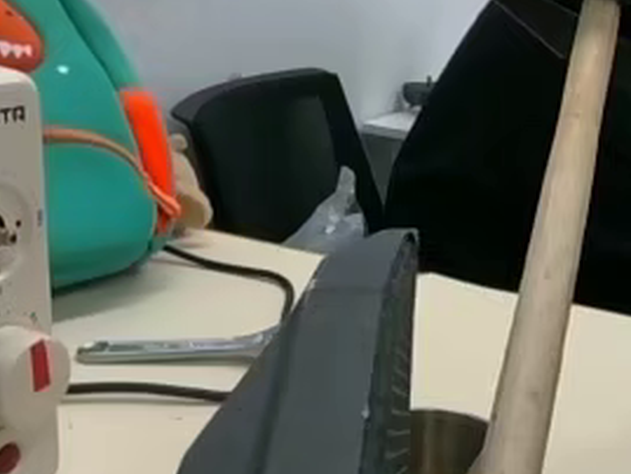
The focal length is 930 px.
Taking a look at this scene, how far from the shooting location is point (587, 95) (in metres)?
0.107

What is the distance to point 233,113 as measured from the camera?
0.967 metres

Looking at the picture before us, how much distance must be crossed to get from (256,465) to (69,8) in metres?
0.681

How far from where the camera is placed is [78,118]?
0.663m

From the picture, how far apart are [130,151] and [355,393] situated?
626 millimetres

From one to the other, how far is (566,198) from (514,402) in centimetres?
2.7

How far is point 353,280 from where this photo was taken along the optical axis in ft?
0.265

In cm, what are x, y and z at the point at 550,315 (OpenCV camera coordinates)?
(2.4, 0.8, 9.2)

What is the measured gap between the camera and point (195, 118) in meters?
0.916

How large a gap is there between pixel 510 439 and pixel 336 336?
2.3 centimetres

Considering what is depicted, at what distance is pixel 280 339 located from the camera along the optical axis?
7.5 cm

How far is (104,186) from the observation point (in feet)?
2.129

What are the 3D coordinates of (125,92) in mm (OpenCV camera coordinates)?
(-136, -105, 696)

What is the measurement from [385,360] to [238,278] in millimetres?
659

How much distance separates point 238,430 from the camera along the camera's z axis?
2.67 inches

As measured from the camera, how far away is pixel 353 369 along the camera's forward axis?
0.070 m

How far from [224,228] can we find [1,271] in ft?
1.923

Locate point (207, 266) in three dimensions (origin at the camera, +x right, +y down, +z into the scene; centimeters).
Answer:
(-8.2, 2.3, 74.0)
